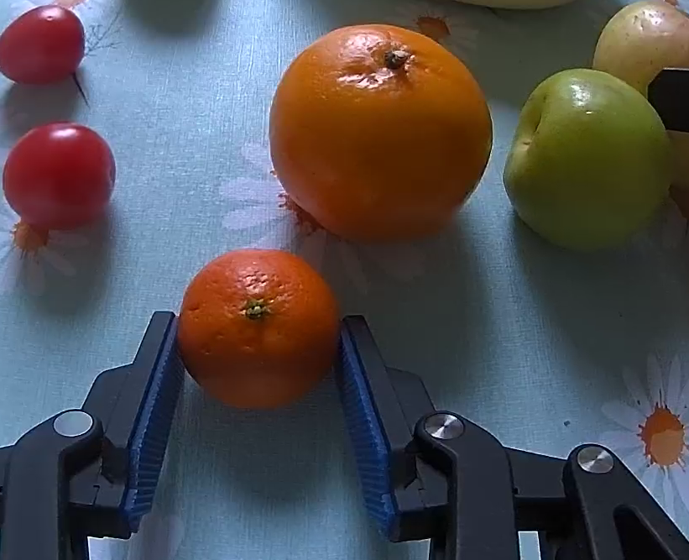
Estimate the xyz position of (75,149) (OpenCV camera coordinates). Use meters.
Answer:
(-0.071, -0.033, 0.120)

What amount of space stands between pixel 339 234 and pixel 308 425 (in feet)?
0.161

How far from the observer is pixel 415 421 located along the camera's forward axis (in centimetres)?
8.9

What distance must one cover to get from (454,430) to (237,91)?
0.442 ft

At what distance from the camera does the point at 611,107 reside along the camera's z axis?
12.1cm

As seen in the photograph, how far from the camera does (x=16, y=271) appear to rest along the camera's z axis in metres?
0.127

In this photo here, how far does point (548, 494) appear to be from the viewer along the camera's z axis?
7.7cm

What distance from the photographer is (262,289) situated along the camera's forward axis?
106 millimetres

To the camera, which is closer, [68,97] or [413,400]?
[413,400]

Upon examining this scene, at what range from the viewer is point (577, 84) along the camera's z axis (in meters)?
0.127

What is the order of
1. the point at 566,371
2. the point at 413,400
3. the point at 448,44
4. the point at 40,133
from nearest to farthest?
the point at 413,400 → the point at 40,133 → the point at 566,371 → the point at 448,44

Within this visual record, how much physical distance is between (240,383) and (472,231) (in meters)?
0.086

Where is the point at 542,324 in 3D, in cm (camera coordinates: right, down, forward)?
(5.9, 1.5, 14.5)

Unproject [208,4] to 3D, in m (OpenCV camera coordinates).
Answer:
(-0.055, -0.114, 0.188)

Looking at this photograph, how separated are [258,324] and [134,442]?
35mm

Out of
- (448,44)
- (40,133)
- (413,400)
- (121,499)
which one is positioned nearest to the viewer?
(121,499)

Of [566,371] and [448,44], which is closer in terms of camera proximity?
[566,371]

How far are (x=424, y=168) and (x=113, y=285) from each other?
8.6cm

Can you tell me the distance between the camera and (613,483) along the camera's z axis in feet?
0.237

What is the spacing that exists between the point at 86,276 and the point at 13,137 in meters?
0.065

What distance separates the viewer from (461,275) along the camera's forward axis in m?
0.148

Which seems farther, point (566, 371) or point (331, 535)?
point (566, 371)

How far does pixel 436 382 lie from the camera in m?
0.133
